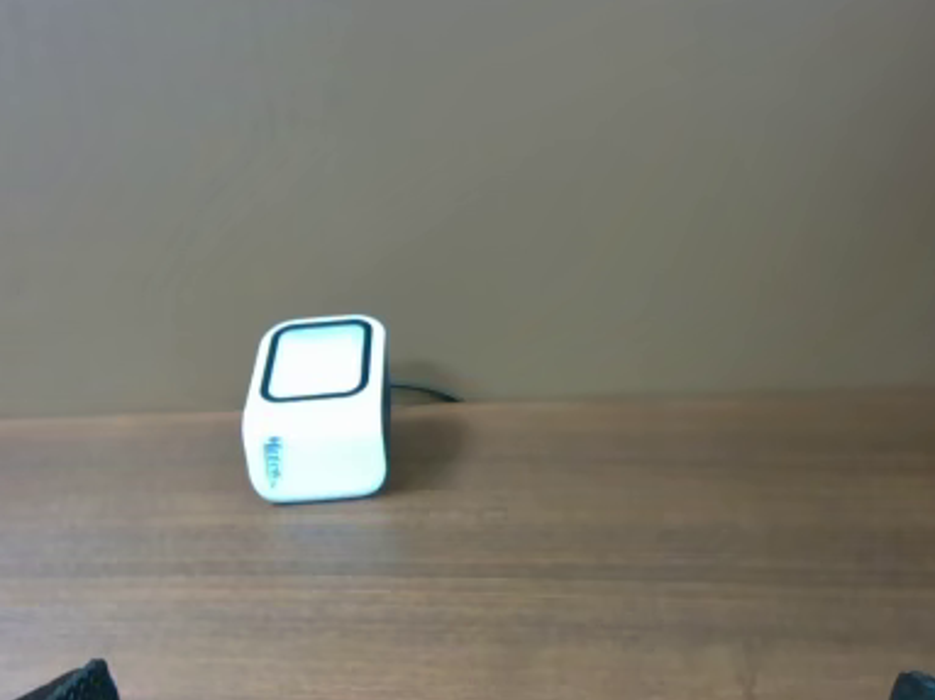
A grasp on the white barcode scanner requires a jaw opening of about 9.5 cm.
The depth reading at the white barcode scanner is 50.3 cm.
